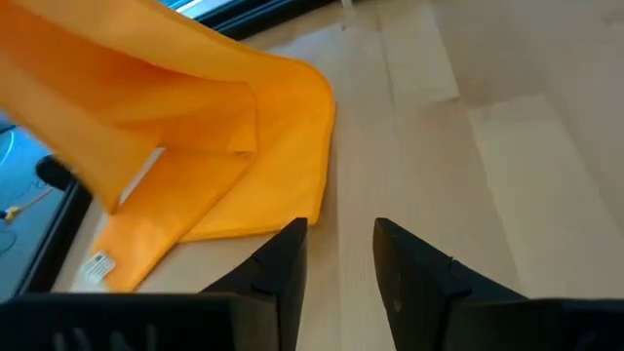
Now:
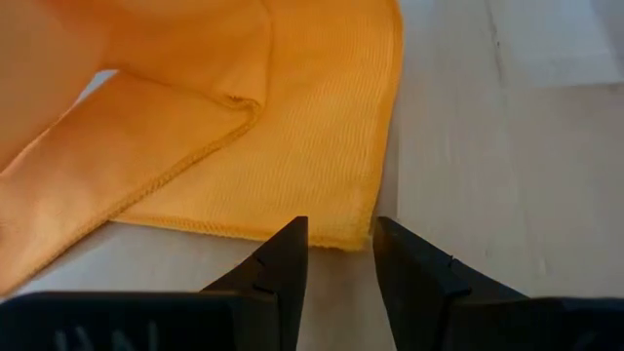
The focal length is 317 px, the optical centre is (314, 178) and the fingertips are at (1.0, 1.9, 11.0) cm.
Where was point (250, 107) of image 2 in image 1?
[248, 156]
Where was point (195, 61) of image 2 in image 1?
[211, 135]
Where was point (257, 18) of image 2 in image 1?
[246, 101]
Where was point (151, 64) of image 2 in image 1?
[184, 143]
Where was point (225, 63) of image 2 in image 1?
[229, 133]
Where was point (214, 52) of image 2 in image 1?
[221, 127]
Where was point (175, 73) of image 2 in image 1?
[200, 143]
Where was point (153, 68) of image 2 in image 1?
[186, 142]
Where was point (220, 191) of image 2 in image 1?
[240, 212]
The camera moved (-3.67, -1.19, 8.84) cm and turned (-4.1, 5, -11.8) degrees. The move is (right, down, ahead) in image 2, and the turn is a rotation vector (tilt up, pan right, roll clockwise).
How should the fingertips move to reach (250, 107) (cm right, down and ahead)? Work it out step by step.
Match in image 1: (248, 156)
Lens distortion: small
Without the rotation = (248, 156) rotated by (4.1, -5, 11.8) degrees = (226, 116)
Shift in x = 226 - 250 = -24 px
Pixels from centre = 226 - 314 = -88 px
Depth = (focal length * move right - pixels from centre * move ahead) / shift = (317 * (-3.67) - (-88) * 8.84) / (-24) = (-1163.39 - (-777.92)) / (-24) = -385.47 / (-24) = 16.1 cm
Right of the camera = (x - centre x) * depth / focal length = (250 - 314) * 16.1 / 317 = -3.3 cm
Down from the camera = (y - centre y) * depth / focal length = (107 - 178) * 16.1 / 317 = -3.6 cm
From the fingertips = (right, down, depth) - fingertips = (-3.3, -3.6, 16.1) - (1.0, 1.9, 11.0) = (-4.3, -5.5, 5.1) cm
Between the fingers? no
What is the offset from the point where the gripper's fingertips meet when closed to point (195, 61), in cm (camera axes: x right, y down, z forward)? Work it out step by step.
Match in image 1: (211, 135)
Lens distortion: small
Without the rotation = (211, 135) rotated by (4.1, -5, 11.8) degrees = (192, 86)
Shift in y = 86 - 61 = 25 px
Pixels from centre = 86 - 178 = -92 px
Depth = (focal length * move down - pixels from centre * move ahead) / shift = (317 * (-1.19) - (-92) * 8.84) / 25 = (-377.23 - (-813.28)) / 25 = 436.05 / 25 = 17.4 cm
Right of the camera = (x - centre x) * depth / focal length = (195 - 314) * 17.4 / 317 = -6.5 cm
Down from the camera = (y - centre y) * depth / focal length = (61 - 178) * 17.4 / 317 = -6.4 cm
From the fingertips = (right, down, depth) - fingertips = (-6.5, -6.4, 17.4) - (1.0, 1.9, 11.0) = (-7.5, -8.3, 6.4) cm
Between the fingers? no
